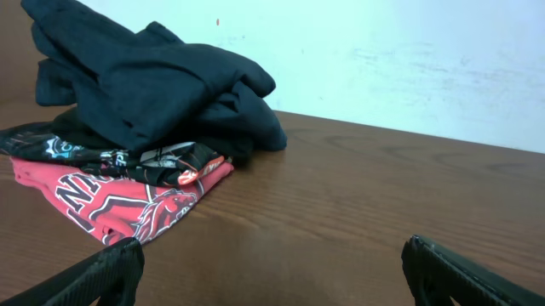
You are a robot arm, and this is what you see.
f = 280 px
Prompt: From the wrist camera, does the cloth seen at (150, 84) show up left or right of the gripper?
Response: Left

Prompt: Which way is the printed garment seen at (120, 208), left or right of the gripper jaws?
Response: Left

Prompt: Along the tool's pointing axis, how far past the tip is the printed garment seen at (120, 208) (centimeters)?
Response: 16.3 centimetres

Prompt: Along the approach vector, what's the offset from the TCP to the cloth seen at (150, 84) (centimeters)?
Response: 19.9 centimetres

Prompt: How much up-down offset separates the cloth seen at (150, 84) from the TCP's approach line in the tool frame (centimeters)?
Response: 1.5 centimetres up

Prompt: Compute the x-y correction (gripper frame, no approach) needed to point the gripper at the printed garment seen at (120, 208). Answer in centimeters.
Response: 16.2 centimetres left / 10.7 centimetres down

